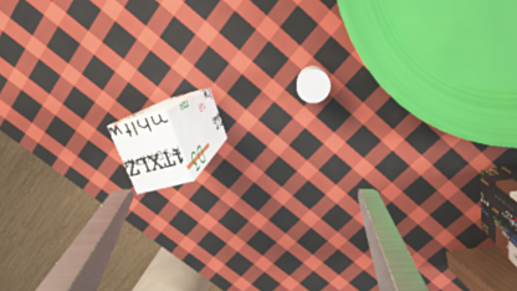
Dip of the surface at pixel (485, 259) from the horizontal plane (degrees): 70 deg
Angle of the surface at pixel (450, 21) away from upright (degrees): 90 deg
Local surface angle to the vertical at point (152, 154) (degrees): 90 deg
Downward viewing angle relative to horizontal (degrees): 69 deg
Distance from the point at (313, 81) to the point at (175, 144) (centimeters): 9.7 centimeters
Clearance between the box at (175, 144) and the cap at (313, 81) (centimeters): 6.6 centimeters
